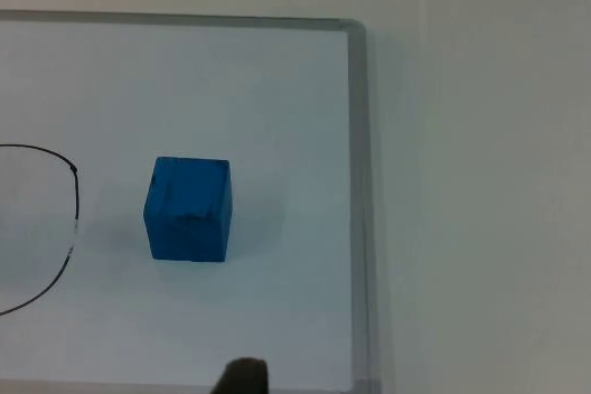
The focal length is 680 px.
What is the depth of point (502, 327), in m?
0.438
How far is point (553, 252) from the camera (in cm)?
47.6
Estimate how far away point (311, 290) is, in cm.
45.0
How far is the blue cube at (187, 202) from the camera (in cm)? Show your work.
True span ≈ 6.8 cm
Edges: (184, 259), (190, 159)
Apparent span = sqrt((190 - 184)^2 + (259 - 159)^2) = 100 px
Depth = focal length * true span / apparent span = 680 * 6.8 / 100 = 46.2 cm
